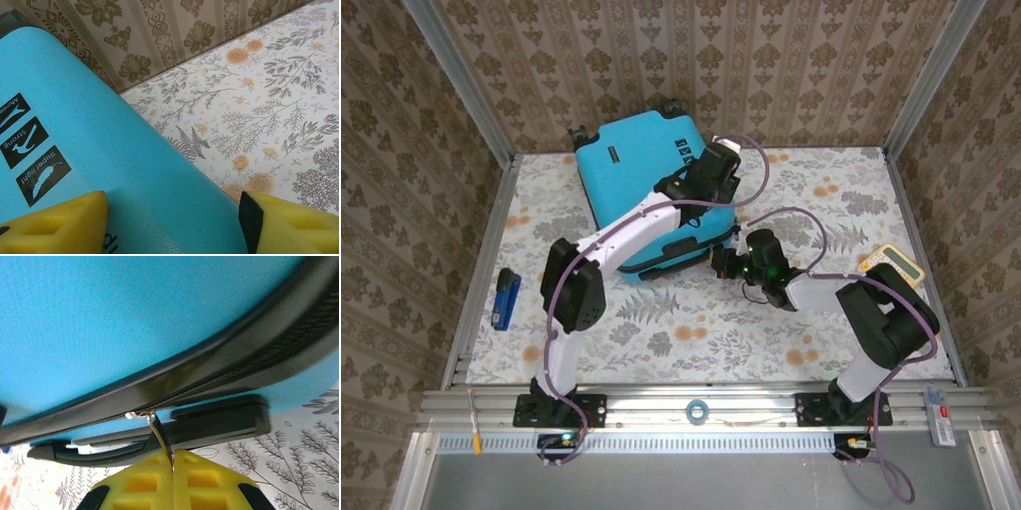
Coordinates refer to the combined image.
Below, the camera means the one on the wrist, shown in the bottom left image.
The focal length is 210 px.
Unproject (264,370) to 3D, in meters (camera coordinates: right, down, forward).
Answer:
(0.027, -0.003, 0.060)

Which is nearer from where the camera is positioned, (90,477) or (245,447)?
(245,447)

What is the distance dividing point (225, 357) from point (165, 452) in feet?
0.166

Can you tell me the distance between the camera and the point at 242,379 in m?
0.064

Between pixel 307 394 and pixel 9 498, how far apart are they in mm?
491

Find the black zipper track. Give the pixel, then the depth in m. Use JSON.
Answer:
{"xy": [211, 369], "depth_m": 0.060}

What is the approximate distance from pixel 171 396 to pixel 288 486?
104 mm

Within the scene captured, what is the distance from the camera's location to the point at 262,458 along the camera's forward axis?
137 mm

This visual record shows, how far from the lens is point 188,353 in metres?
0.059

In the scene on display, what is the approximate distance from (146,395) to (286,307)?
49mm

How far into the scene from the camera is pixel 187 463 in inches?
3.09

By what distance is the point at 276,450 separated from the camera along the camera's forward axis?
0.439ft

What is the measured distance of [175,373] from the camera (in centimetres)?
6.3

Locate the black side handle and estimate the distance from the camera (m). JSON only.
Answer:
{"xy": [222, 419], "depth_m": 0.087}

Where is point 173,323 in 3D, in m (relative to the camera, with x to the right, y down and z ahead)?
(0.001, -0.015, 0.051)

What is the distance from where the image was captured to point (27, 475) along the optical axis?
1.160 ft

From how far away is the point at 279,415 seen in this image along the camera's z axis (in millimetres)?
140

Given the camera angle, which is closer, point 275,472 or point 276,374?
point 276,374

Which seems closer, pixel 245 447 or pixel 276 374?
pixel 276 374
